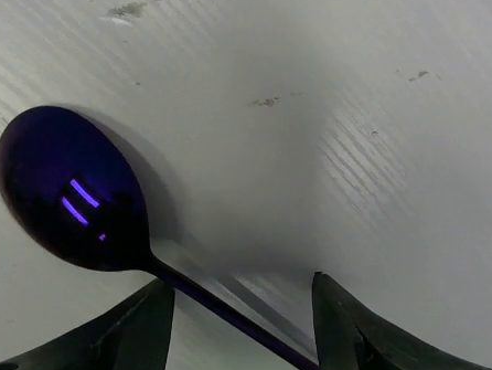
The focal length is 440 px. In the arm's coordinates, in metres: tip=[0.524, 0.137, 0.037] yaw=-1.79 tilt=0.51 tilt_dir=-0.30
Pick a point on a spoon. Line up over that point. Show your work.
Spoon: at (70, 188)
Where the gripper would land: (241, 277)
Offset right in the picture ≈ -0.047 m
Offset up in the picture ≈ 0.038 m
Picture right, in the arm's axes = (cos(yaw), sin(yaw)) = (cos(-1.79), sin(-1.79)) = (-0.217, -0.976)
Picture up, in the arm's axes = (-sin(yaw), cos(yaw)) = (0.976, -0.217)
Move = offset right · picture right + offset up · picture up = -0.047 · (-0.217, -0.976) + 0.038 · (0.976, -0.217) = (0.047, 0.038) m
New position = tip + move = (0.524, 0.137) + (0.047, 0.038) = (0.571, 0.175) m
Length of the move = √(0.047² + 0.038²) = 0.060 m
Lined up before moving (within 0.02 m)? 0.060 ≥ 0.02, so no
